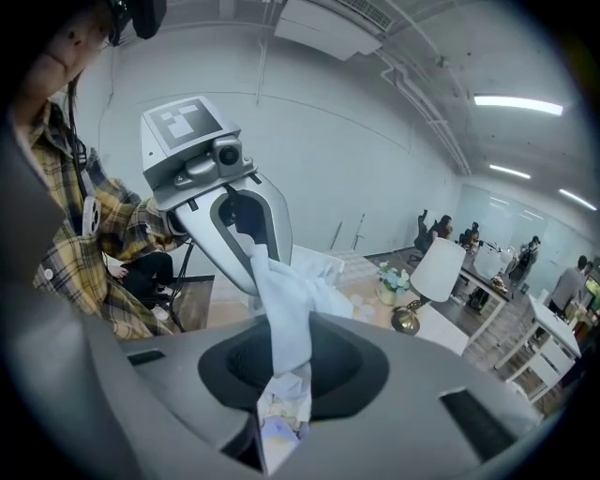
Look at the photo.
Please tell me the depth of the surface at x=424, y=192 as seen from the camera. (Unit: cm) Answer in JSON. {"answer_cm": 252.9}
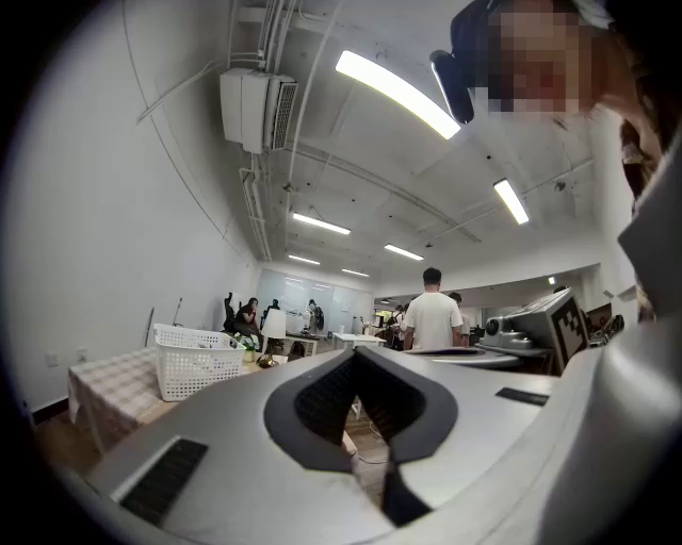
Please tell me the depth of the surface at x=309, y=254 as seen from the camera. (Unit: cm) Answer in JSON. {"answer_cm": 617.4}
